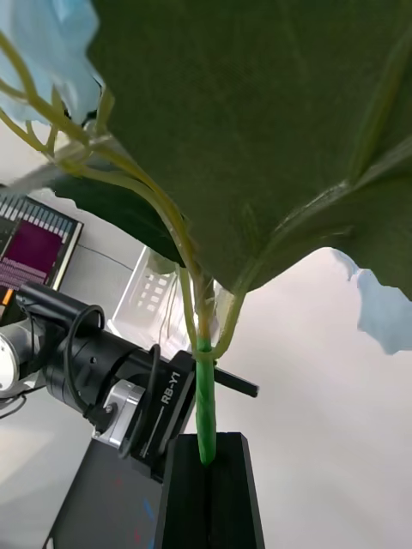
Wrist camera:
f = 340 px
How much is the distance from point (115, 298) to point (309, 496)? Measure in cm. Tell me briefly.
A straight line from point (115, 298) to point (309, 496) would be 207.8 cm long.
From the camera, how far is point (115, 298)? Measure in cm. Tell me briefly.
From where the picture was taken, point (115, 298) is about 235.5 cm away.
How far is point (14, 291) from where the picture was taken? Measure in cm. Tell me briefly.
Measured from the camera, point (14, 291) is 186.5 cm away.
How far away does point (75, 353) sit from the point where this was shot? Measure in cm. Tell me briefly.
Measured from the camera, point (75, 353) is 33.0 cm away.
Identify the one closer to the camera: point (342, 323) or point (377, 387). Tell me briefly.
Of point (342, 323) and point (377, 387), nearest the camera position is point (377, 387).
In this picture, how far from the camera is point (309, 496)? Measure in cm. Tell me briefly.
The range from the camera to point (309, 496) is 41.5 cm.
Find the distance between point (275, 307) and the camera. Measure in cm. Tell me briefly.
The distance from the camera to point (275, 307) is 58.1 cm.
